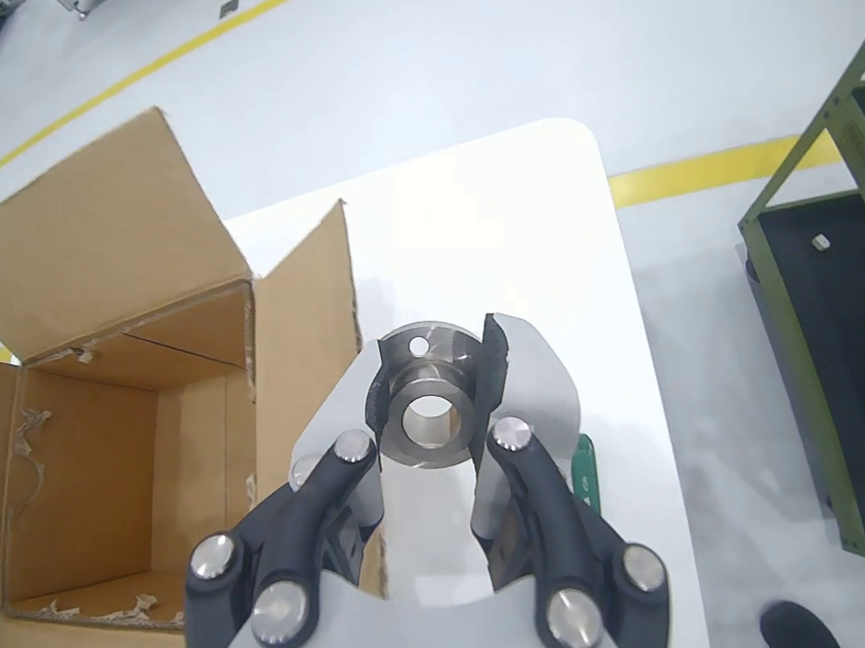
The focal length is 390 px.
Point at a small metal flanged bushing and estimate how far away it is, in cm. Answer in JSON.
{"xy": [430, 360], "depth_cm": 13.2}
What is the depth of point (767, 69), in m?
0.934
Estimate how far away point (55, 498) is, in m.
0.378
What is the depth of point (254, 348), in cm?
28.1
